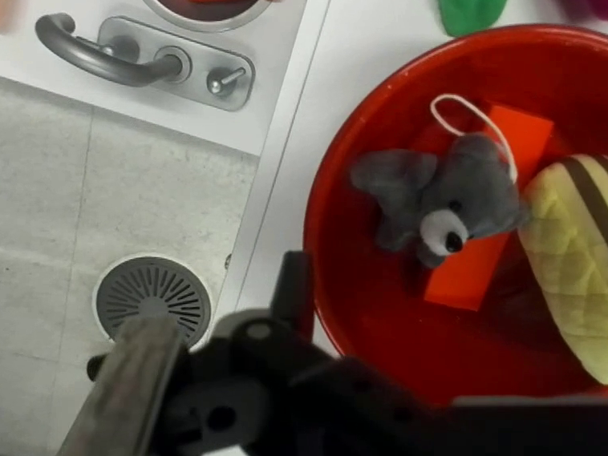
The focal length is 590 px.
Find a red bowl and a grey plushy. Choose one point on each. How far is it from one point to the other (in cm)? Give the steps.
Red bowl: pixel (557, 70), depth ≈ 21.5 cm
Grey plushy: pixel (450, 203), depth ≈ 21.9 cm
Difference across the image ≈ 6.2 cm
Depth difference = 21.9 - 21.5 = 0.4 cm
Distance = √(difference across the image² + depth difference²) = √(6.2² + 0.4²) = 6.2 cm
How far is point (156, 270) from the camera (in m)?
1.17
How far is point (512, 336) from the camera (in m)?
0.26
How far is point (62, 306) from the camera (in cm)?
119.6
